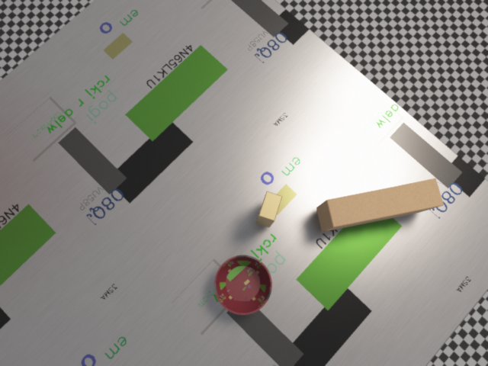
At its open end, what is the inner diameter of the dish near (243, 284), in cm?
6.7
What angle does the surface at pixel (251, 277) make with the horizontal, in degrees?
0
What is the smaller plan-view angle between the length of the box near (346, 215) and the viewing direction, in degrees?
76
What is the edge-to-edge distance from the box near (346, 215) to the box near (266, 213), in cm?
5.3
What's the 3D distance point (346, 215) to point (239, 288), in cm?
16.6
